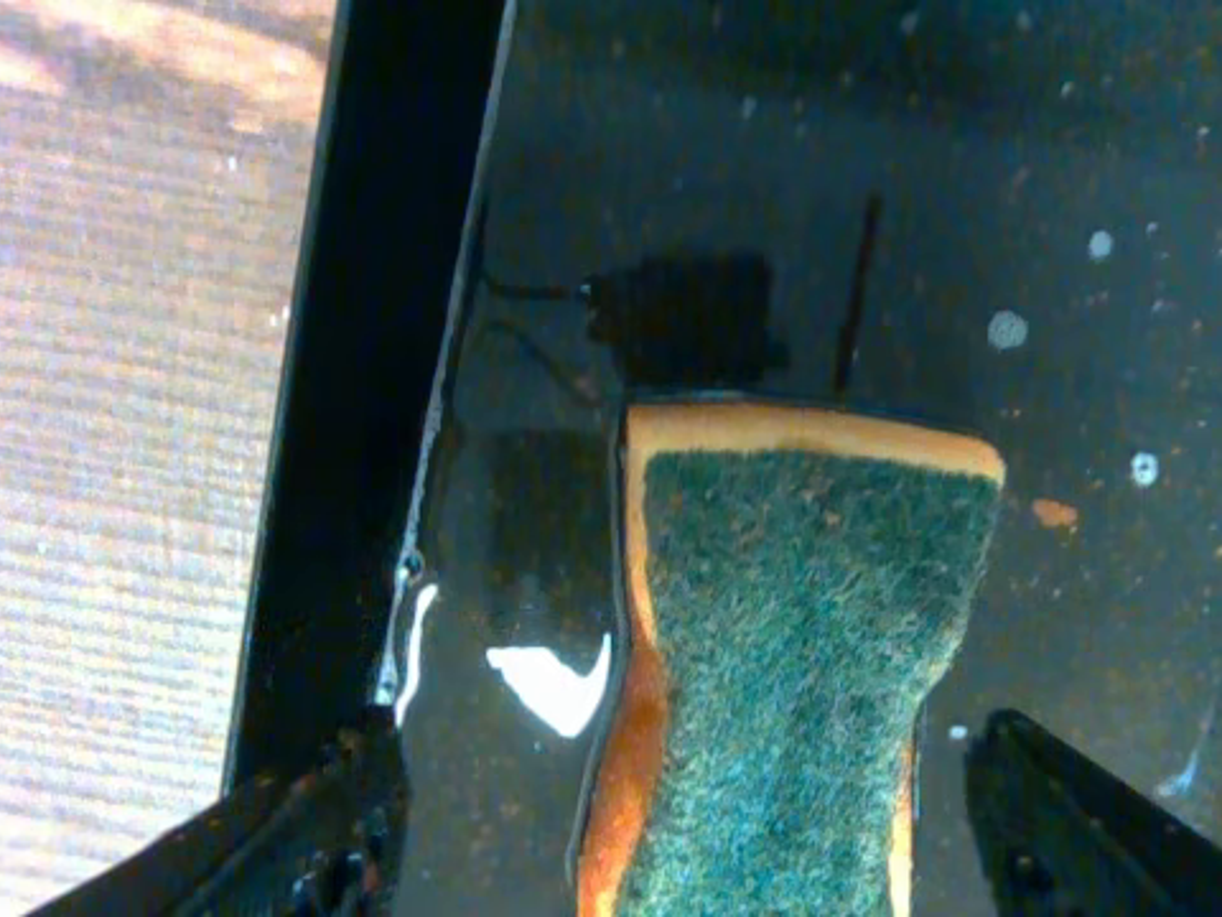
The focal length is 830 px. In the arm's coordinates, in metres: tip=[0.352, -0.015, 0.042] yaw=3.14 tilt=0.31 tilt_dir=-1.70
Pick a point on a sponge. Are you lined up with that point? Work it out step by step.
Sponge: pixel (810, 513)
Going straight down, the gripper lands at: (676, 693)
Error right in the image ≈ 0.018 m
Error up in the image ≈ 0.024 m
Image right, in the arm's axes = (cos(yaw), sin(yaw)) = (cos(3.14), sin(3.14)) = (-1.000, 0.002)
Image up, in the arm's axes = (-sin(yaw), cos(yaw)) = (-0.002, -1.000)
Move = error right * image right + error up * image up = 0.018 * (-1.000, 0.002) + 0.024 * (-0.002, -1.000) = (-0.018, -0.024) m
Target = tip + move = (0.352, -0.015) + (-0.018, -0.024) = (0.334, -0.039) m
Distance to move = sqrt((-0.018)^2 + (-0.024)^2) = 0.030 m
Lined up (within 0.02 m)? 0.030 >= 0.02, so no
